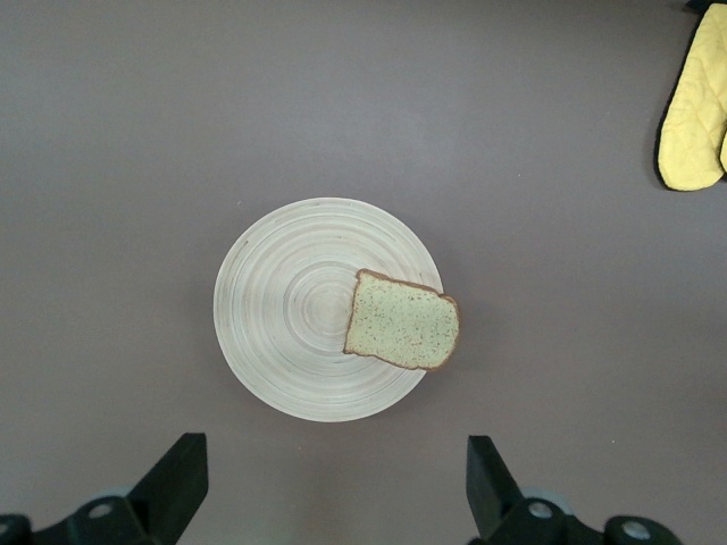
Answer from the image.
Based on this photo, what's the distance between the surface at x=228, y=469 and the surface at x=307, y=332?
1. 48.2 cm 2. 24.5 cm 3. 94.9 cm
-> 2
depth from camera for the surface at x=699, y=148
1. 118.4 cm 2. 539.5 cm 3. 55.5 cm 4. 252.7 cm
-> 3
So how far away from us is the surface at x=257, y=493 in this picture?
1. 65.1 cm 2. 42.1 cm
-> 1
